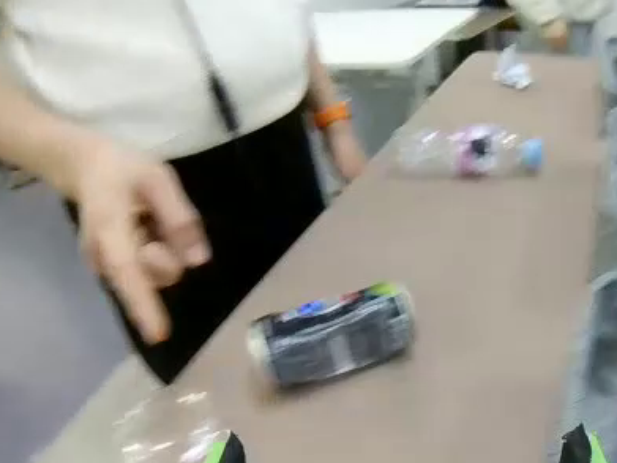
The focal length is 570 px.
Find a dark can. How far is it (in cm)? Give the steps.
Pixel: (335, 337)
Endpoints: (253, 360), (412, 315)
Size in pixels = √((412 - 253)² + (360 - 315)²) = 165 px
Real size ≈ 11.5 cm
Distance from the camera = focal length × real size / size in pixels = 570 × 11.5 / 165 = 39.7 cm
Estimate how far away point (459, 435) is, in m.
0.359
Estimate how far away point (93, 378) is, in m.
1.736
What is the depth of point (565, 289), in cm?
46.1
